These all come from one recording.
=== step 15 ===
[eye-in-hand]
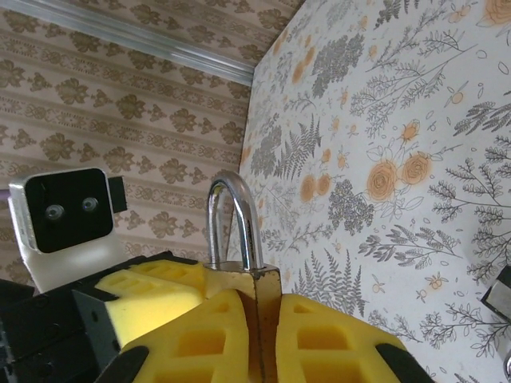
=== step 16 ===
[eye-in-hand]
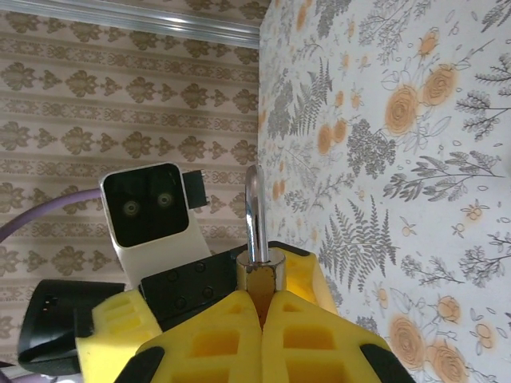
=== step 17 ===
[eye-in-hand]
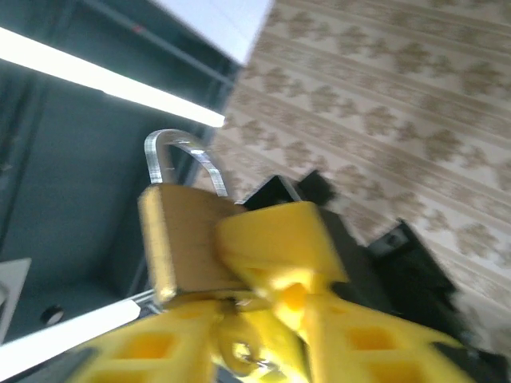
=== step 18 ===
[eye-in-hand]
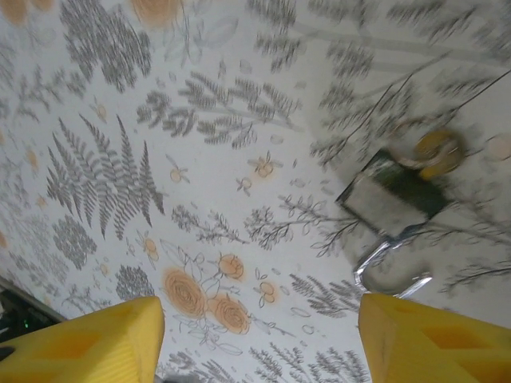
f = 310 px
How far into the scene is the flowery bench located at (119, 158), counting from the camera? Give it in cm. 21.7 centimeters
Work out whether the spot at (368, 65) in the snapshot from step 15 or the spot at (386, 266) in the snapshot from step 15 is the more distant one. The spot at (368, 65) in the snapshot from step 15
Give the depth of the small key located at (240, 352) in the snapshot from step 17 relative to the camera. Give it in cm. 9.6 centimeters
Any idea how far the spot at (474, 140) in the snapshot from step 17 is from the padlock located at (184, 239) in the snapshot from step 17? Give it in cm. 68.6 centimeters
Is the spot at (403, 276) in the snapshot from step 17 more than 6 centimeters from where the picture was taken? Yep
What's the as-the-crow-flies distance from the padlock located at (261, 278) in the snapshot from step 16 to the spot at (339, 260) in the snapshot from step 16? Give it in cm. 29.6 centimeters
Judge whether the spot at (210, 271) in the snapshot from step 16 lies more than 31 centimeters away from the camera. Nope
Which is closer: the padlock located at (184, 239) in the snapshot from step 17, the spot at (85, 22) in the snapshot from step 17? The padlock located at (184, 239) in the snapshot from step 17
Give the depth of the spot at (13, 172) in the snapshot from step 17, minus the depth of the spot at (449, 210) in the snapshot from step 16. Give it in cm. 202.5 centimeters
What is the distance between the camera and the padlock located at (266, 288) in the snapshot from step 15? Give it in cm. 8.8 centimeters
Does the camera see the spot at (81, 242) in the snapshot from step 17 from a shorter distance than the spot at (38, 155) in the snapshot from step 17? Nope
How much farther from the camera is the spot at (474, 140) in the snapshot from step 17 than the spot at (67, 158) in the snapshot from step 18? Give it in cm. 35.1 centimeters
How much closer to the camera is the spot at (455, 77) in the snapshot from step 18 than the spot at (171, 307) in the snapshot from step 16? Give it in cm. 5.9 centimeters
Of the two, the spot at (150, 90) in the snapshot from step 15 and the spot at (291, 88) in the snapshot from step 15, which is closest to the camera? The spot at (291, 88) in the snapshot from step 15
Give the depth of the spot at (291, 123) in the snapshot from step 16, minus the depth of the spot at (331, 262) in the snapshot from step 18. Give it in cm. 38.5 centimeters
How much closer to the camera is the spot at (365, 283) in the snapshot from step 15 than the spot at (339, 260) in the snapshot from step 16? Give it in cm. 5.8 centimeters
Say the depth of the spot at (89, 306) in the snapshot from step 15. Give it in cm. 13.6 centimeters
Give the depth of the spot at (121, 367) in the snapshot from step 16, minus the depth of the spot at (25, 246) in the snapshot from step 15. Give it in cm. -6.5 centimeters
